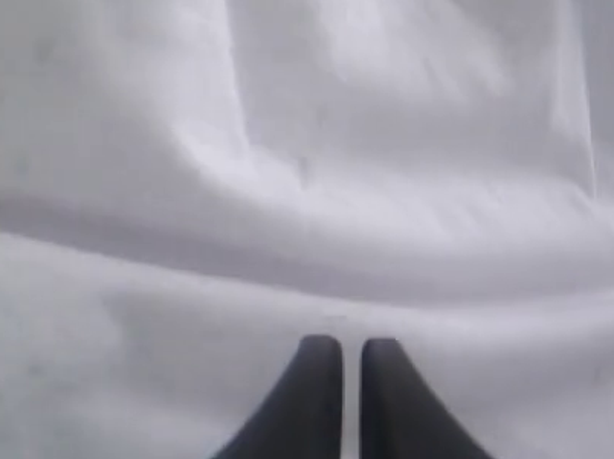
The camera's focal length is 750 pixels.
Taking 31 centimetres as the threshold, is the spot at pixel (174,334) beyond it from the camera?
no
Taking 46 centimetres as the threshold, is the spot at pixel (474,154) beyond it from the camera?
no
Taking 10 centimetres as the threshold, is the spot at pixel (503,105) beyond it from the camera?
yes
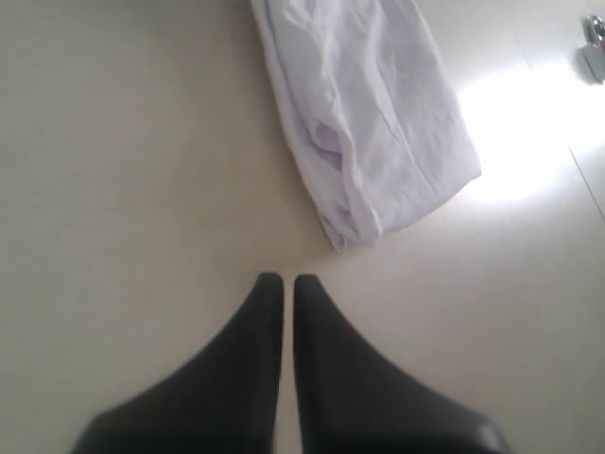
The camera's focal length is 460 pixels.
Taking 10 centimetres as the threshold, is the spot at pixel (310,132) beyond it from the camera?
yes
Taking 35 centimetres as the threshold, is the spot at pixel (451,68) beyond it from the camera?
yes
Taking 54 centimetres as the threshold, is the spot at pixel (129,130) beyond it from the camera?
no
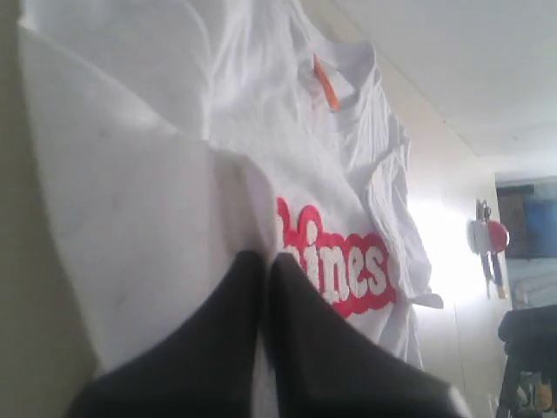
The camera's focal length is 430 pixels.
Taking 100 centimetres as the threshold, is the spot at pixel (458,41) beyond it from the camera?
no
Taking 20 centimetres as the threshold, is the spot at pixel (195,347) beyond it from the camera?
no
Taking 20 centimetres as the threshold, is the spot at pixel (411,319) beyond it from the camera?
yes
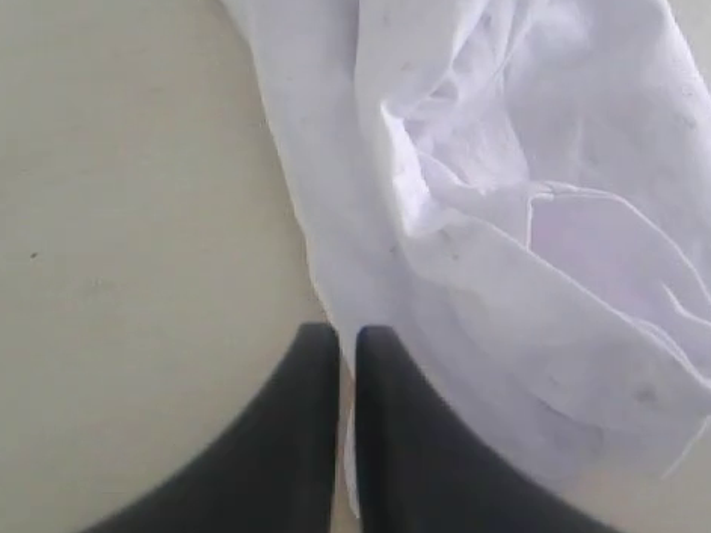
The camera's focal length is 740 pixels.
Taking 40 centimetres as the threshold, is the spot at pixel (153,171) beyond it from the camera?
no
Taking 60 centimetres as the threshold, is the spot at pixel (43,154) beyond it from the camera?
no
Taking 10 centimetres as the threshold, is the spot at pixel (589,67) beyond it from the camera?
yes
